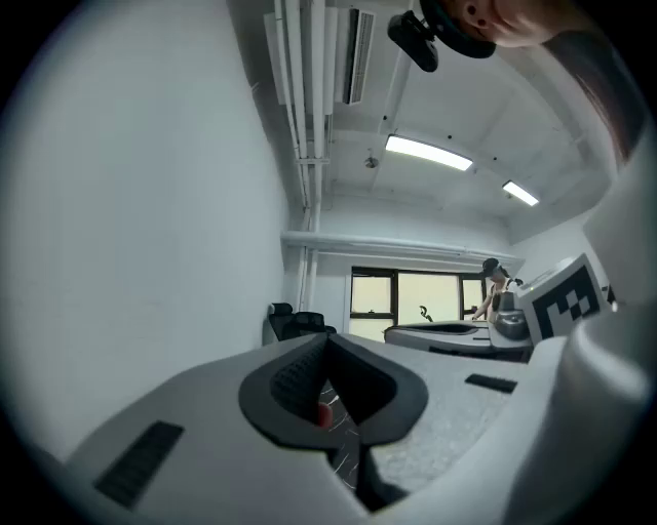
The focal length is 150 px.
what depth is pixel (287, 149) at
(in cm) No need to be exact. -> approx. 195 cm
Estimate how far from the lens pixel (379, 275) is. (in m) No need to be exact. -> approx. 2.95 m
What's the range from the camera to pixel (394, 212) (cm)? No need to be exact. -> approx. 292 cm
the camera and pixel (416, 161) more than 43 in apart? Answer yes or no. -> yes
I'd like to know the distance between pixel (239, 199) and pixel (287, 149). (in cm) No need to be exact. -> approx. 148 cm
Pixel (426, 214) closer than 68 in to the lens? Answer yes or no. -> no
